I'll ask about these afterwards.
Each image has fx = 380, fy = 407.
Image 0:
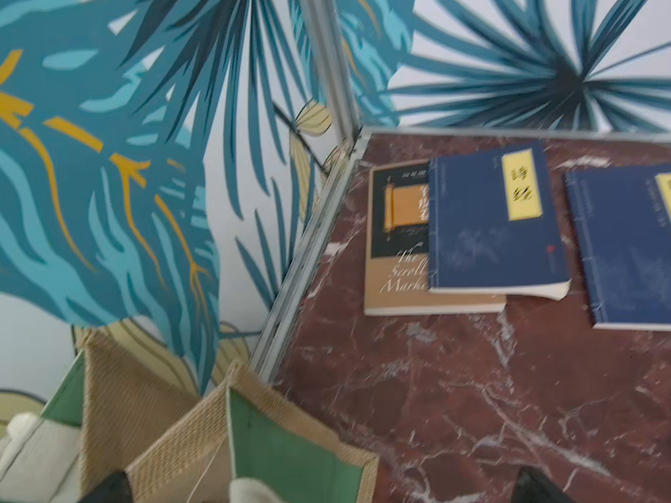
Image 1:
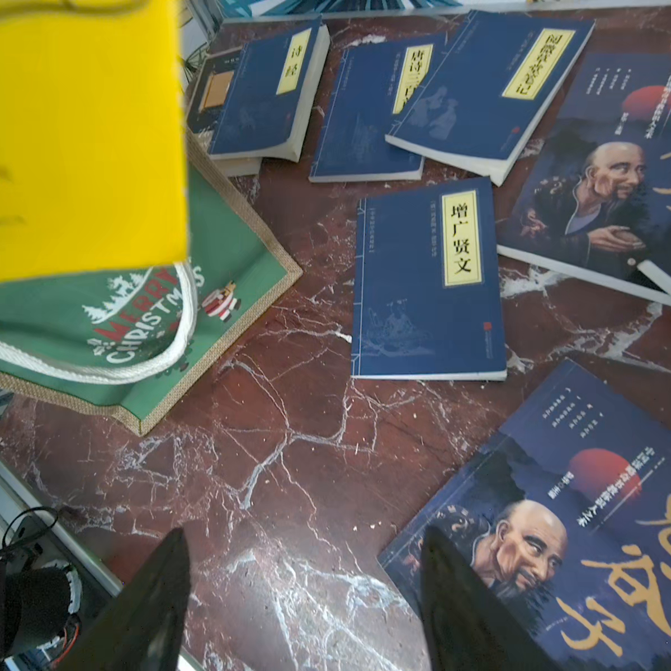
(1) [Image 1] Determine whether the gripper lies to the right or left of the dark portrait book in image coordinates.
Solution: Left.
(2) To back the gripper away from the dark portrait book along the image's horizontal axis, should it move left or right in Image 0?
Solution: Left.
